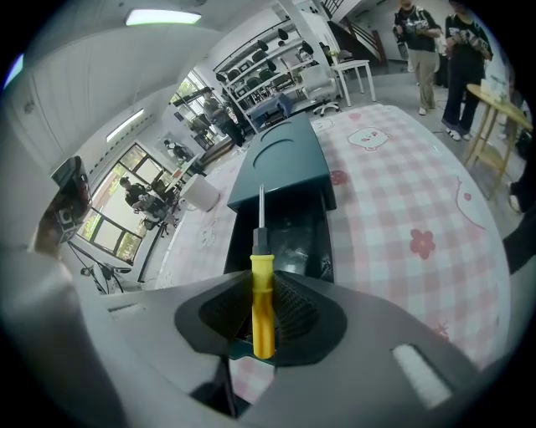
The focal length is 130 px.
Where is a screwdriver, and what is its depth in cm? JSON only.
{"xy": [261, 302], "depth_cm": 8.8}
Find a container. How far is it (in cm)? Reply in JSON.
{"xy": [289, 239], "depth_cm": 17.3}
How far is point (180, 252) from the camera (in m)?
0.342
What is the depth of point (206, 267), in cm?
24.4
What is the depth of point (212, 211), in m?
0.356
